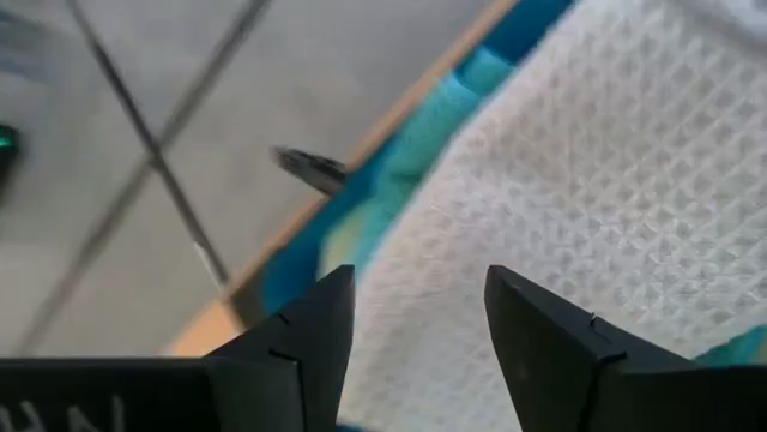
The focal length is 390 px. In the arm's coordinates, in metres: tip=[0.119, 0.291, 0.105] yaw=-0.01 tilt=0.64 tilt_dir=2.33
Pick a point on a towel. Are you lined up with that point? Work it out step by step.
Towel: pixel (575, 157)
Going straight down, the gripper lands at: (467, 279)
Offset right in the picture ~ 0.040 m
Offset up in the picture ~ 0.043 m
Picture right, in the arm's axes = (cos(yaw), sin(yaw)) = (cos(-0.01), sin(-0.01)) = (1.000, -0.010)
Picture up, in the arm's axes = (-sin(yaw), cos(yaw)) = (0.010, 1.000)
Move = offset right * picture right + offset up * picture up = 0.040 * (1.000, -0.010) + 0.043 * (0.010, 1.000) = (0.040, 0.043) m
Target = tip + move = (0.119, 0.291) + (0.040, 0.043) = (0.159, 0.334) m
Length of the move = sqrt(0.040**2 + 0.043**2) = 0.059 m
Lined up (within 0.02 m)? 0.059 >= 0.02, so no
